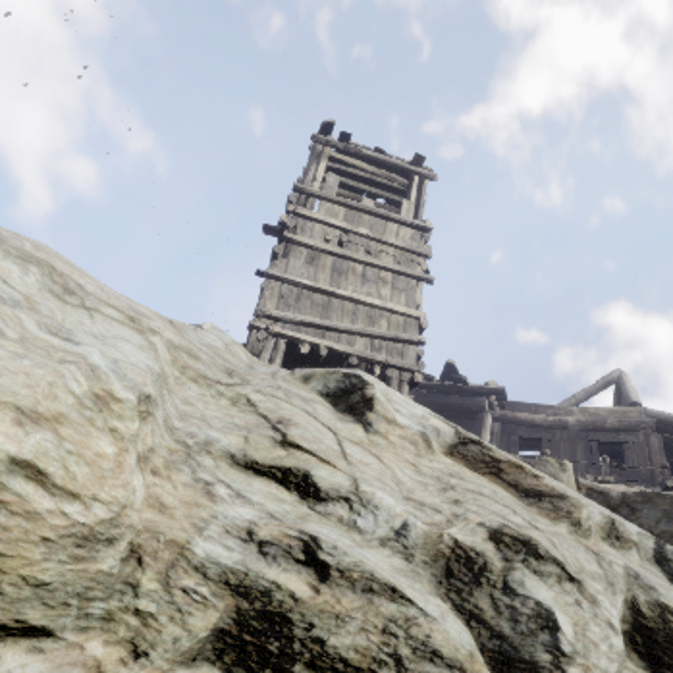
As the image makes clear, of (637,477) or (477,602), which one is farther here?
(637,477)

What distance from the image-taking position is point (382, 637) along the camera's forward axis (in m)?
2.84

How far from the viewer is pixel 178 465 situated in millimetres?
3164

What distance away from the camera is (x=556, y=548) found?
3.82m

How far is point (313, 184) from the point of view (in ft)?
49.5

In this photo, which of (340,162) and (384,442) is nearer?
(384,442)

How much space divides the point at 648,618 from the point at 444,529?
5.48 feet

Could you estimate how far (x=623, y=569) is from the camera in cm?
428

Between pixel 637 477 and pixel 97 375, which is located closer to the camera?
pixel 97 375

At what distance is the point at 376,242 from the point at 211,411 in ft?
36.8

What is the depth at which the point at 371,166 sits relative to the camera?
16401mm

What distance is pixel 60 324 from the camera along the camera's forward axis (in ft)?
9.78

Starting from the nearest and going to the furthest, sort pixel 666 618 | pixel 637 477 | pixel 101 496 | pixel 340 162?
1. pixel 101 496
2. pixel 666 618
3. pixel 340 162
4. pixel 637 477

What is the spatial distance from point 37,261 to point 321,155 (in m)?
12.8

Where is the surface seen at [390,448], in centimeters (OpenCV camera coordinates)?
(40, 85, 460)

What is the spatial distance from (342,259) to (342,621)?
470 inches

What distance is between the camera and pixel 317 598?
2.80m

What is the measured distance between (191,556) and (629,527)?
3833 millimetres

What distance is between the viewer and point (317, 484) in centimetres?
362

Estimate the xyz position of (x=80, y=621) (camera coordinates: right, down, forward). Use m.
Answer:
(-1.06, 1.17, 2.39)

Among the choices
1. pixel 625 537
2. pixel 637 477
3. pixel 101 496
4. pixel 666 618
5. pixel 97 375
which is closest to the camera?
pixel 101 496

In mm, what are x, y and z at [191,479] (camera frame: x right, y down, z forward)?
(-769, 758, 3167)

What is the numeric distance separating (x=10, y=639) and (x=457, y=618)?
2.32 meters
